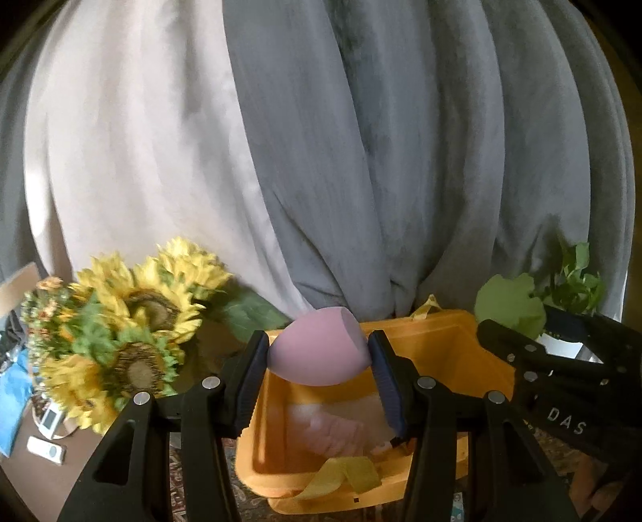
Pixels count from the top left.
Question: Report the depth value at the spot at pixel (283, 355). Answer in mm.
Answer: That's 105 mm.

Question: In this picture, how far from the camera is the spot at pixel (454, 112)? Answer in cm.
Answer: Its depth is about 22.3 cm.

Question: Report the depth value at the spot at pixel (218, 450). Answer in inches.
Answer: Maybe 1.8 in.

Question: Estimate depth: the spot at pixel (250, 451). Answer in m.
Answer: The depth is 0.150 m.

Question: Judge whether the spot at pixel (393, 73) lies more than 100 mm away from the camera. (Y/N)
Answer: Y

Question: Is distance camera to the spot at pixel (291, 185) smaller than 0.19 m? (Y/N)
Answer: N

